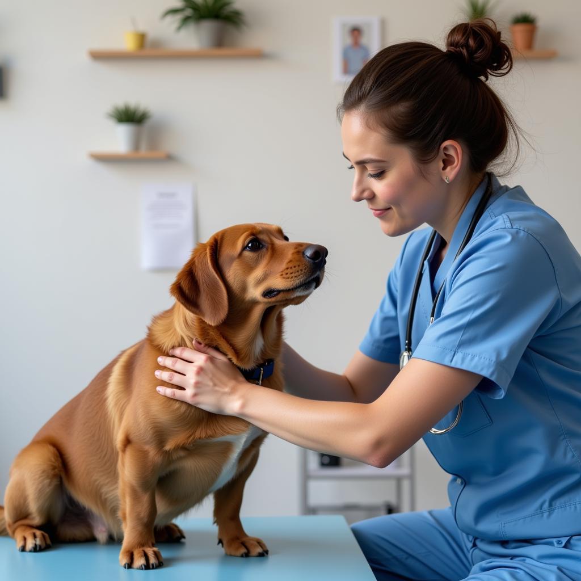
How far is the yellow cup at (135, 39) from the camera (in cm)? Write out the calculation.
Endpoints: (125, 39), (146, 39)
Actual size ≈ 8.9 cm
Size in pixels = 146 − 125 = 21 px
Focal length ≈ 710 px
Depth = focal length × actual size ÷ size in pixels = 710 × 8.9 ÷ 21 = 300.9 cm
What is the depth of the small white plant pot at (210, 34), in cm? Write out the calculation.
Endpoints: (194, 29), (227, 29)
Actual size ≈ 13.9 cm
Size in pixels = 227 − 194 = 33 px
Depth = focal length × actual size ÷ size in pixels = 710 × 13.9 ÷ 33 = 299.1 cm
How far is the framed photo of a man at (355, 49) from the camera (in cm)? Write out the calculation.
Endpoints: (348, 17), (348, 82)
Actual size ≈ 28.3 cm
Size in pixels = 82 − 17 = 65 px
Depth = focal length × actual size ÷ size in pixels = 710 × 28.3 ÷ 65 = 309.1 cm
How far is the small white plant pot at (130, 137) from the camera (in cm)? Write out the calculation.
Endpoints: (128, 122), (128, 152)
Actual size ≈ 12.8 cm
Size in pixels = 152 − 122 = 30 px
Depth = focal length × actual size ÷ size in pixels = 710 × 12.8 ÷ 30 = 302.9 cm
